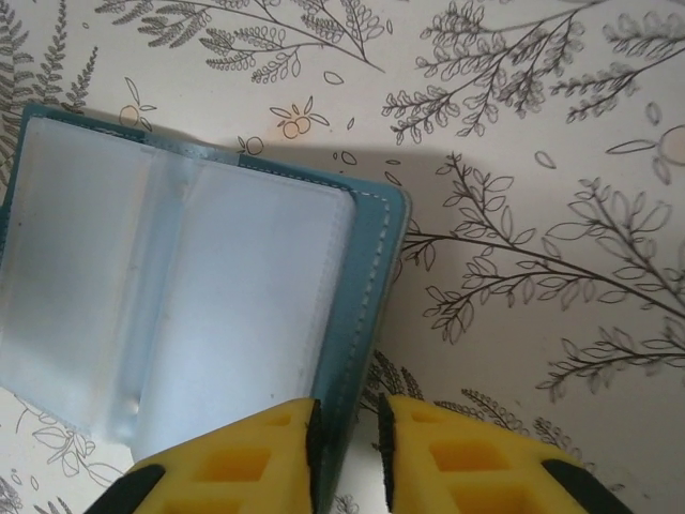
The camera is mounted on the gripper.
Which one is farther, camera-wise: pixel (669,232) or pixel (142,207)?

Comparing how far pixel (669,232) and pixel (142,207) are from the camera, the farther is pixel (142,207).

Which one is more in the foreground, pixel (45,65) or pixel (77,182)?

Between pixel (77,182) and pixel (45,65), the nearer to the camera turns out to be pixel (77,182).

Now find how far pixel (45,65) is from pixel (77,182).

From pixel (77,182) to pixel (45,65) it is 0.060 m.

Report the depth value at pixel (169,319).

The distance between the lens and pixel (169,319) is 0.119 m.

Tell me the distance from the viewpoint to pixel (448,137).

The z-distance from the camera to pixel (448,137) is 0.108 m.

